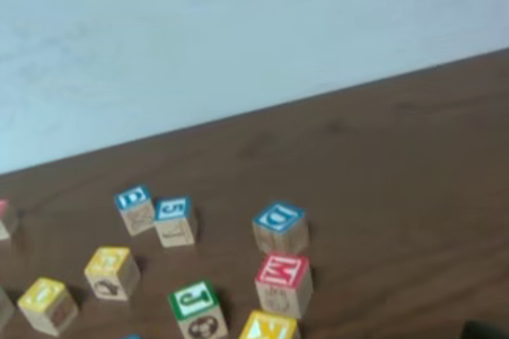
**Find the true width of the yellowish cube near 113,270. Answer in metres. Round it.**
Something like 0.04 metres.

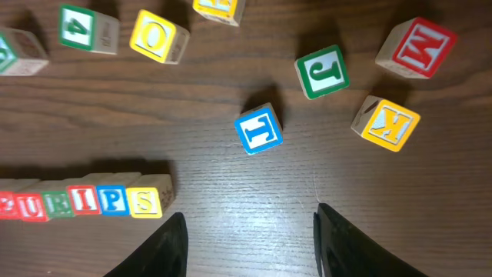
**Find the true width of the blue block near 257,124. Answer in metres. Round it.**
Something like 0.03 metres.

